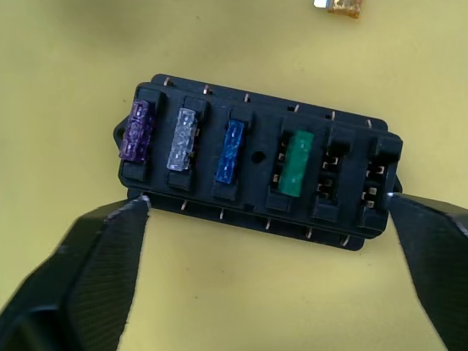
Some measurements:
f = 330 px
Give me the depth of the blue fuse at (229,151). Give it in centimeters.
Roughly 11.2 centimeters from the viewpoint.
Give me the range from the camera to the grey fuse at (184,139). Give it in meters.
It's 0.112 meters away.
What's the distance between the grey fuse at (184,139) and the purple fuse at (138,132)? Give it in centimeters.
Around 1.6 centimeters, point to point.
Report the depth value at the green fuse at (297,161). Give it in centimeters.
Around 11.1 centimeters.
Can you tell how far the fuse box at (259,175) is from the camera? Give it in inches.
Estimated at 4.6 inches.
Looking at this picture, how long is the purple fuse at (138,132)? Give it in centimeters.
It comes to about 2.1 centimeters.
